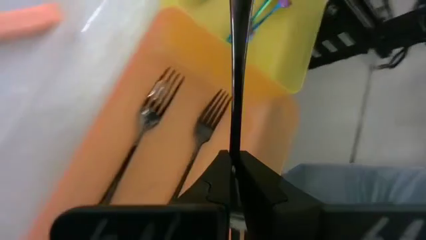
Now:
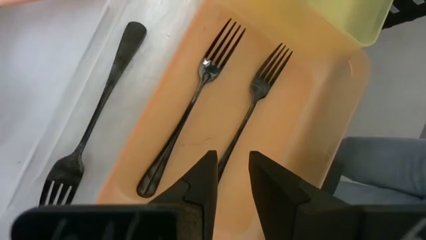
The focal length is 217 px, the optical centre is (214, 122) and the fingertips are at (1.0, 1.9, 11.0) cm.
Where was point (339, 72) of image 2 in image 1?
[275, 113]
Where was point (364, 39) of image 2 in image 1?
[292, 86]
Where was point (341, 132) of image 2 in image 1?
[280, 168]
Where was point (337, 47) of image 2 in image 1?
[271, 93]
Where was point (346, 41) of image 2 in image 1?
[277, 89]
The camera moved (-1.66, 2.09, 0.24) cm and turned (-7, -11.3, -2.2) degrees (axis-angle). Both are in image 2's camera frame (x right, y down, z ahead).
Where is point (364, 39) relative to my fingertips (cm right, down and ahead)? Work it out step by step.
Match in image 1: (292, 86)
Lens distortion: small, but there's too little parallax to triangulate reliably
Estimated depth ≈ 23.6 cm
Right of the camera ≈ 16.5 cm
Down from the camera ≈ -9.2 cm
From the fingertips = (right, down, depth) - fingertips = (16.5, -9.2, 23.6) - (1.0, 1.9, 11.0) = (15.5, -11.1, 12.6) cm
Is that point where the fingertips would close? no
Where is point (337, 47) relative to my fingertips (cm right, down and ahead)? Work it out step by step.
Match in image 1: (271, 93)
Lens distortion: small
Corrected for the turn = (271, 93) rotated by (7, 11.3, 2.2) degrees = (324, 65)
Disparity in y = 65 - 47 = 18 px
Pixels from centre = 65 - 122 = -57 px
Depth = (focal length · move down - pixels from centre · move ahead) / disparity = (217 · 2.09 - (-57) · 0.24) / 18 = (453.53 - (-13.68)) / 18 = 467.21 / 18 = 26.0 cm
Right of the camera = (x - centre x) · depth / focal length = (337 - 214) · 26.0 / 217 = 14.7 cm
Down from the camera = (y - centre y) · depth / focal length = (47 - 122) · 26.0 / 217 = -9.0 cm
From the fingertips = (right, down, depth) - fingertips = (14.7, -9.0, 26.0) - (1.0, 1.9, 11.0) = (13.7, -10.9, 15.0) cm
Is that point where the fingertips would close? no
